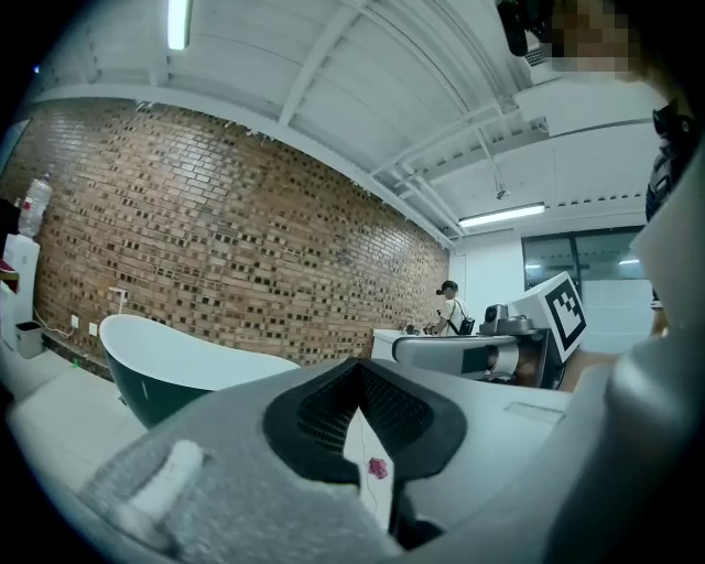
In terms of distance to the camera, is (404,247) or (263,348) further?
(404,247)

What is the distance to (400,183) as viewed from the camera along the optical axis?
5.983 ft

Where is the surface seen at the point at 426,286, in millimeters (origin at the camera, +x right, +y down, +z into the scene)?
(1146, 115, 2501)

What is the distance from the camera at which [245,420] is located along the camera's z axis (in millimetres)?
41

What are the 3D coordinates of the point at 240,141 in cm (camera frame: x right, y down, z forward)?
(-99.8, -121.9, 104.0)

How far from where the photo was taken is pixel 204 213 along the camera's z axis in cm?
94.7

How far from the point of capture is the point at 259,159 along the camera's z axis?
3.794 ft

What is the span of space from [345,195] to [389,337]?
5.215ft

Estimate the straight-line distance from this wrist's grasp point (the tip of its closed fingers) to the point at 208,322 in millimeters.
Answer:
1399

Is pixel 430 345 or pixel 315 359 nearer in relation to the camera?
pixel 430 345

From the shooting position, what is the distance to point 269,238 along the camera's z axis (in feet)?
4.08

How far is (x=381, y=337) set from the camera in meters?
1.77

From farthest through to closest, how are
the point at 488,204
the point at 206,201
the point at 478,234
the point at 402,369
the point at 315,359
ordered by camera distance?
the point at 478,234, the point at 488,204, the point at 315,359, the point at 206,201, the point at 402,369

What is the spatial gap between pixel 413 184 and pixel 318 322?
6.248 ft

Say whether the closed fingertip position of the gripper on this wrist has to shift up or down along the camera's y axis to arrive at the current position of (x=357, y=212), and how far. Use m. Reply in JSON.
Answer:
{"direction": "up", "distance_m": 0.798}

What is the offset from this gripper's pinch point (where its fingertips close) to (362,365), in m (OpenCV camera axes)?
(-0.002, 0.002, -0.009)

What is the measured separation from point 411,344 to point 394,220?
2210mm

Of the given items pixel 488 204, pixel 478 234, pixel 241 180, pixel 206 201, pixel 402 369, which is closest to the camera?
pixel 402 369

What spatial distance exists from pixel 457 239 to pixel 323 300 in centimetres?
279.4

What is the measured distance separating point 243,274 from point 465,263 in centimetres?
330.5

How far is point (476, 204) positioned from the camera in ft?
6.91

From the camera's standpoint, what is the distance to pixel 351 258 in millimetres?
1702

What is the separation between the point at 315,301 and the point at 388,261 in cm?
102.2

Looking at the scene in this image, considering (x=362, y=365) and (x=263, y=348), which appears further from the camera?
(x=263, y=348)

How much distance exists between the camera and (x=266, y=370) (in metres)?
1.07

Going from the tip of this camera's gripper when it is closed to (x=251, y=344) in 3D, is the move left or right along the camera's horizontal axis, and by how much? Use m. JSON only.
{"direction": "left", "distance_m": 0.815}

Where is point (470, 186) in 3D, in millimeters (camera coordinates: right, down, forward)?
(1597, -1275, 1830)
